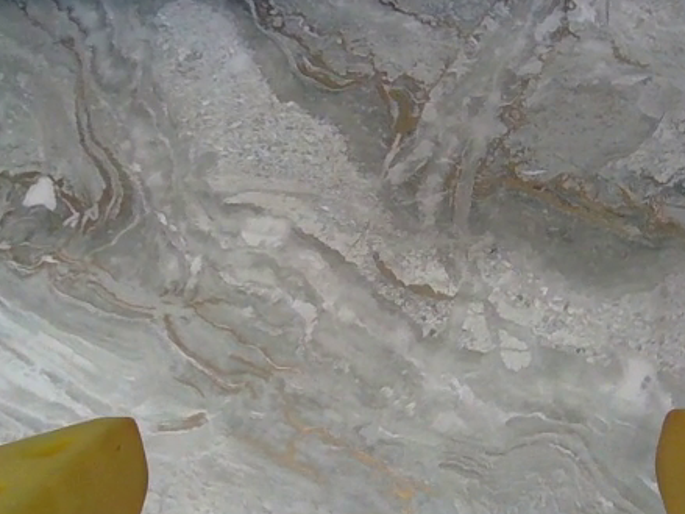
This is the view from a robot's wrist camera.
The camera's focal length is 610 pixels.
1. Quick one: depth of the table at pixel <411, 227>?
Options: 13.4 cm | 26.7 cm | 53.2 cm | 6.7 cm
26.7 cm
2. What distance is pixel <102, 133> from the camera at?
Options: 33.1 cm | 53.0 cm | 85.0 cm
33.1 cm
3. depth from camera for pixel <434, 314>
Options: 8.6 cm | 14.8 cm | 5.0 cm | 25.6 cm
25.6 cm
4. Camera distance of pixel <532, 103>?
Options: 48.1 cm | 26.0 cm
26.0 cm
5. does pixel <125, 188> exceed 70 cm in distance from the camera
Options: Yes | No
No
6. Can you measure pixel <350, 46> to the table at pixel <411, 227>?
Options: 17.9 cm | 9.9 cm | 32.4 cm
9.9 cm
